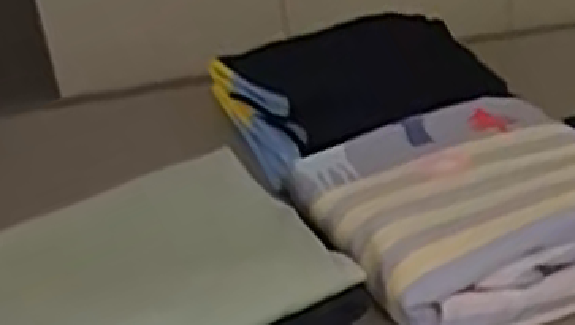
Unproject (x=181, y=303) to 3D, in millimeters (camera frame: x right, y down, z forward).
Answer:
(-71, 95, 743)

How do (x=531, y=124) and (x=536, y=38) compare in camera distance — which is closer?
(x=531, y=124)

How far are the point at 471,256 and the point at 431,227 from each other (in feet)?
0.190

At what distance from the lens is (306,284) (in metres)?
0.775

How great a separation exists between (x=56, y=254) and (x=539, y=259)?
36.2cm

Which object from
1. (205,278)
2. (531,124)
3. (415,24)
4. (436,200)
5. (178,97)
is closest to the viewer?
(205,278)

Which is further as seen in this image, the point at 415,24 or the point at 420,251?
the point at 415,24

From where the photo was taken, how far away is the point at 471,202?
2.768 ft

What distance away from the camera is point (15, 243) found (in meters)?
0.858

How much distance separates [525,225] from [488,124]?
0.222m

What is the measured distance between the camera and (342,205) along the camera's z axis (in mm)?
889

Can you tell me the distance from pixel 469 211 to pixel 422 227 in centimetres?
3.9

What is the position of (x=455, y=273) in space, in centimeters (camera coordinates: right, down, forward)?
(11.8, 7.8, 76.0)

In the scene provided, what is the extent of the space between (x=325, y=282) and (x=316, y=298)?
14 millimetres

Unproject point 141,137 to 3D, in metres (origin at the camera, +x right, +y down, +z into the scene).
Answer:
(-0.175, -0.030, 1.355)

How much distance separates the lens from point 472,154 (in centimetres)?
94.1

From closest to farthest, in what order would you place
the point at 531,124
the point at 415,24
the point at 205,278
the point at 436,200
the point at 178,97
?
the point at 205,278 → the point at 436,200 → the point at 531,124 → the point at 415,24 → the point at 178,97

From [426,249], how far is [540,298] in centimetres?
9.1

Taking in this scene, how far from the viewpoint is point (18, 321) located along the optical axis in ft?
2.834

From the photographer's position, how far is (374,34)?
45.29 inches

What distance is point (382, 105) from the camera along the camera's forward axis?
3.412 feet

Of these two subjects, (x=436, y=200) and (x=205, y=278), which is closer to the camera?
(x=205, y=278)

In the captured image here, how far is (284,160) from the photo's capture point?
999mm
